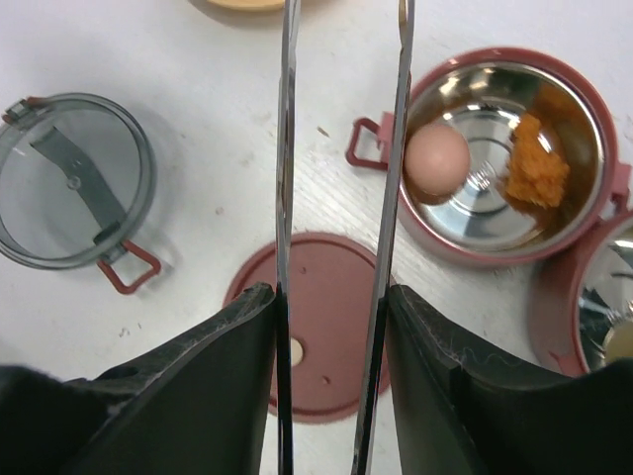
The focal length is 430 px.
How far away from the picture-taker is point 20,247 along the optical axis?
0.35 meters

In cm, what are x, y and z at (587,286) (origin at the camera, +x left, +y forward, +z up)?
(-20.3, 31.0, -3.7)

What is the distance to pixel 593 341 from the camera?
0.30 m

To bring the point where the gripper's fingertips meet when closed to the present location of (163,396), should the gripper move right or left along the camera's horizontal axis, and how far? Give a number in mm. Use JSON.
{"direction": "left", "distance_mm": 23}

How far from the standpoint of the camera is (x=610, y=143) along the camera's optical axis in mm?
263

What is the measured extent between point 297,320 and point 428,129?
0.581ft

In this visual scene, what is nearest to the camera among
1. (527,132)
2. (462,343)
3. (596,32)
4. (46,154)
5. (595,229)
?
(462,343)

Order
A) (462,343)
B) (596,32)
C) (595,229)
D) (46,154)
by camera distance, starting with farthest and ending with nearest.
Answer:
(46,154)
(596,32)
(595,229)
(462,343)

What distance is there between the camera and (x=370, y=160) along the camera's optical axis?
1.106ft

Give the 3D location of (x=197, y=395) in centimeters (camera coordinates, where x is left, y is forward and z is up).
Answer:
(1.8, 6.8, -2.5)

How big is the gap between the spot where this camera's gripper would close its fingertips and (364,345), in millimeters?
197

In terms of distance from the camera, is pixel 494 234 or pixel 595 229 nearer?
pixel 595 229

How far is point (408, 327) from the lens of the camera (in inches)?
3.98

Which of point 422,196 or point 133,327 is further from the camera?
point 133,327

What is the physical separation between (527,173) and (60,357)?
0.41 meters

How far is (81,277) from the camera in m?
0.39

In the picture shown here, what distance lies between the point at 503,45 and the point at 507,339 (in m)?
0.24

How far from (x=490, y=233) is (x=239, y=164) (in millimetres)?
214

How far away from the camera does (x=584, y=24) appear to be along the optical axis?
1.102 ft

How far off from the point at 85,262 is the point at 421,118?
0.901 feet

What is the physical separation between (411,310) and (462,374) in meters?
0.04

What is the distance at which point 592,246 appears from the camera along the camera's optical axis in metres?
0.23

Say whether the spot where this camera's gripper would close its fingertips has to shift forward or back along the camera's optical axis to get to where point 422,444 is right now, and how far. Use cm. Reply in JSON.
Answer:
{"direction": "back", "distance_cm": 6.2}

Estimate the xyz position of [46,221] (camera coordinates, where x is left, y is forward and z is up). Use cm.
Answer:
(24.0, 39.3, 1.5)

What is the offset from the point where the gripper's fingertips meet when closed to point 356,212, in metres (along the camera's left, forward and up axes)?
(-0.028, 0.200, 0.038)

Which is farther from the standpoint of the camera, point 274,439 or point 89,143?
point 89,143

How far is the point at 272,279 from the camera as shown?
0.35 metres
